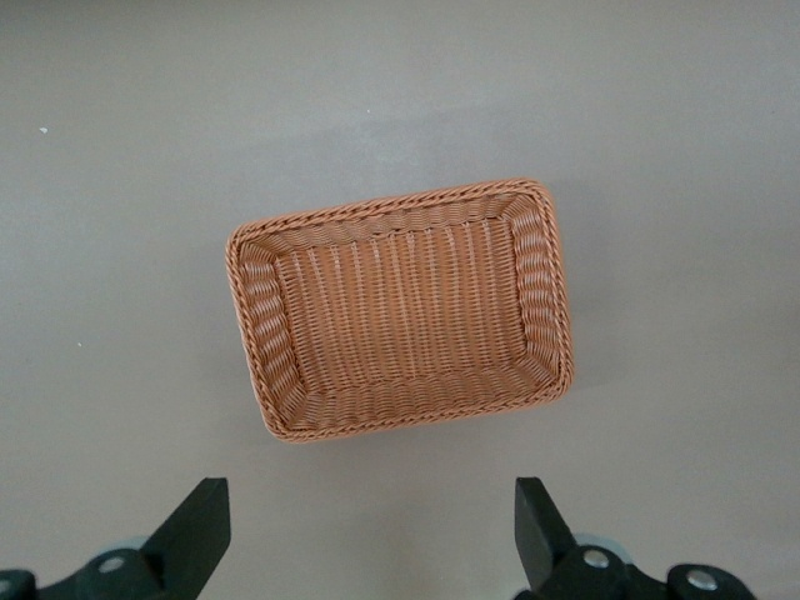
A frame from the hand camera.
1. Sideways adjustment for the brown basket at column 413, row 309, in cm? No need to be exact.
Probably 2 cm right.
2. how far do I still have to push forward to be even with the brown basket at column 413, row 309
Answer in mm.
I'd say 403 mm.
